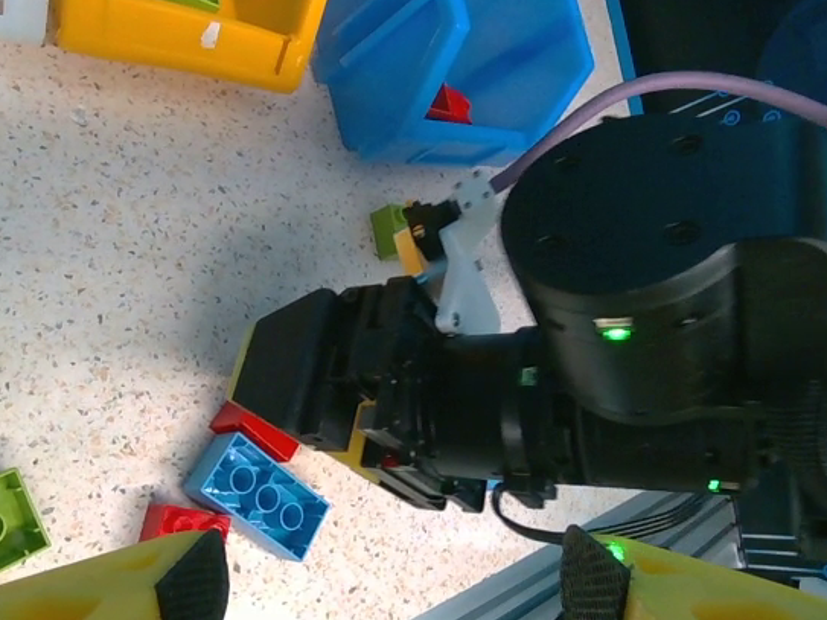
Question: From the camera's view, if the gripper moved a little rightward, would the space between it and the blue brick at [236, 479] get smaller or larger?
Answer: Larger.

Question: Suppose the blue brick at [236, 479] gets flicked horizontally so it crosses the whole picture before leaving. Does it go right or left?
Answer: Right.

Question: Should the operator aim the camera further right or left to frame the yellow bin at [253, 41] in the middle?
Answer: Left.

